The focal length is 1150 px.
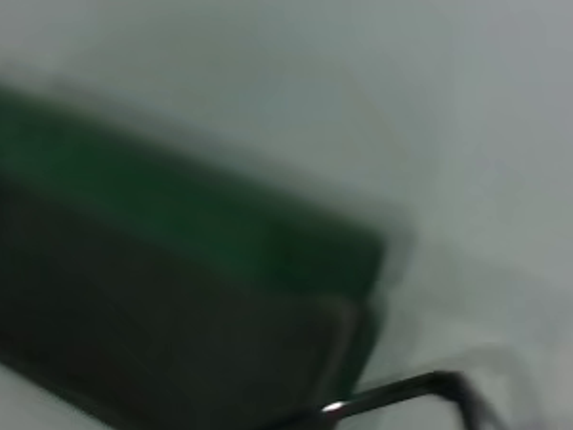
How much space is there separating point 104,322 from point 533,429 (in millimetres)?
140

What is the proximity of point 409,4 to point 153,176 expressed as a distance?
0.432ft

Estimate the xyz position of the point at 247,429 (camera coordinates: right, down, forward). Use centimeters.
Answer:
(-1.2, 6.4, 34.4)

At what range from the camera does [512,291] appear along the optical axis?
33.3 centimetres

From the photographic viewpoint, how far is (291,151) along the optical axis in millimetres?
373

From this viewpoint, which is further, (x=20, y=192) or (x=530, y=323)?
(x=20, y=192)

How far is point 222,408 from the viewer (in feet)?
1.145

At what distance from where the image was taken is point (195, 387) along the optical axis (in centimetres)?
35.4

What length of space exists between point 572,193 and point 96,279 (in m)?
0.153

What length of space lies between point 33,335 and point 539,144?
174 mm

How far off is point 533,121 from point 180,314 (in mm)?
123

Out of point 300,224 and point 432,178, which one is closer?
point 300,224

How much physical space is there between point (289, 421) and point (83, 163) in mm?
103

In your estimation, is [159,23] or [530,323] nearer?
[530,323]

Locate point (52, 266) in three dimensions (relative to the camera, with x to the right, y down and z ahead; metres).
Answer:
(-0.079, 0.017, 0.388)

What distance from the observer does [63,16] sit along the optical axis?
42.7 centimetres

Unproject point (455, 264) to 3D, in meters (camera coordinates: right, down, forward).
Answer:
(0.049, 0.015, 0.341)

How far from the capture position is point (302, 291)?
0.943 feet

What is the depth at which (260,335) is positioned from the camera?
13.88 inches

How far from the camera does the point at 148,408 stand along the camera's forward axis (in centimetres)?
35.8

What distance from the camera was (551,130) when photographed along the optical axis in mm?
346
